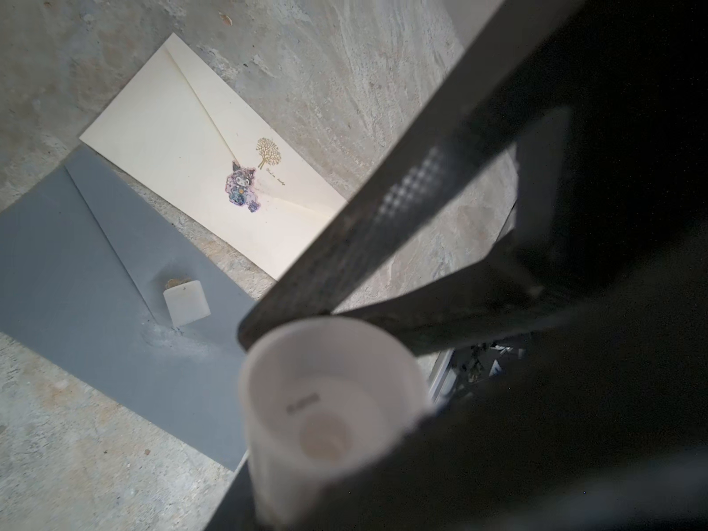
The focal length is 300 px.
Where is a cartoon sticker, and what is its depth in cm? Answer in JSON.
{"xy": [242, 186], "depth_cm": 25.3}
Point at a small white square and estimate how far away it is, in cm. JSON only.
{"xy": [186, 305], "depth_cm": 22.2}
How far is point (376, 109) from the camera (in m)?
0.345
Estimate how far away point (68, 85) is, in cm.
19.6
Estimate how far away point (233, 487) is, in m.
0.069
